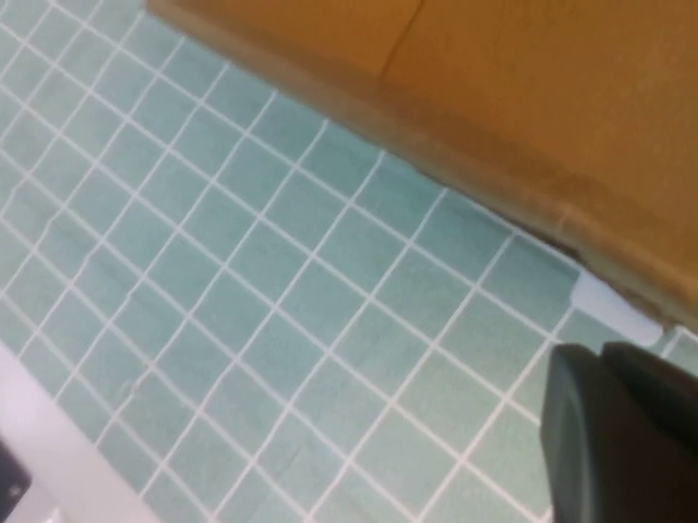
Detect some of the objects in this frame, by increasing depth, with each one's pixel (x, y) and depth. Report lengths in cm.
white plastic piece: [591, 296]; 35.2 cm
white plastic piece: [72, 482]; 43.3 cm

